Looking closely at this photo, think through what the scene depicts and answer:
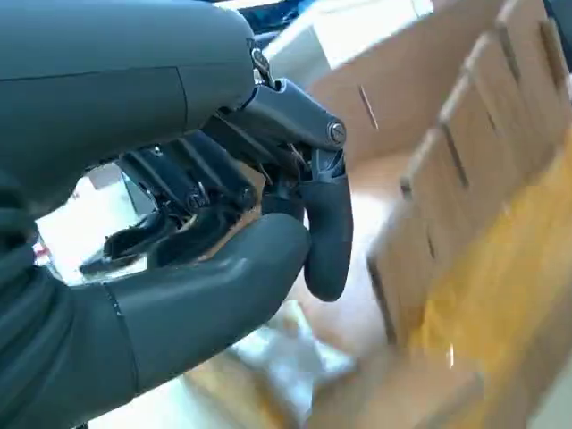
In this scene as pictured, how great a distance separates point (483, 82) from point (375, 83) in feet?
0.342

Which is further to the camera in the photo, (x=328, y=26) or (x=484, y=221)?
(x=328, y=26)

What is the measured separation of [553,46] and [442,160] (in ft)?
0.260

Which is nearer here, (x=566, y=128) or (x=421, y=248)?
(x=421, y=248)

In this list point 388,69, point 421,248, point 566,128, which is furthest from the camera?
point 388,69

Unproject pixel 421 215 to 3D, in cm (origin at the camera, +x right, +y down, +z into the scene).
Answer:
(3.7, 0.0, 10.1)

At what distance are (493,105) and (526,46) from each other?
3.3cm

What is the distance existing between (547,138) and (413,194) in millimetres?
75

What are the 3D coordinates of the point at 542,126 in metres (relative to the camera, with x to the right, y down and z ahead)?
(0.093, -0.032, 0.132)

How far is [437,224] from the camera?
105 mm

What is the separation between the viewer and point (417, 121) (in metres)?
0.207

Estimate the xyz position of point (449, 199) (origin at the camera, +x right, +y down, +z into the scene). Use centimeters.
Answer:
(4.7, -0.4, 10.7)

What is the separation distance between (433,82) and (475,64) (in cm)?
7.6

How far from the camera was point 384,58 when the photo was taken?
202 millimetres

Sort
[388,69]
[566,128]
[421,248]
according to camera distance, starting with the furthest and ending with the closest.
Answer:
[388,69] → [566,128] → [421,248]

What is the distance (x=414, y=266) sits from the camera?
10.1 cm

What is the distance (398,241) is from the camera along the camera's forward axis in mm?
97

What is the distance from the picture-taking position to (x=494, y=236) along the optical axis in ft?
0.382

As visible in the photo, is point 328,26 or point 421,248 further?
point 328,26

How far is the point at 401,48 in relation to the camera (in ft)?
0.628

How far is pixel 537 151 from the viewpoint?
131 mm

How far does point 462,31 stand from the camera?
16.5 cm
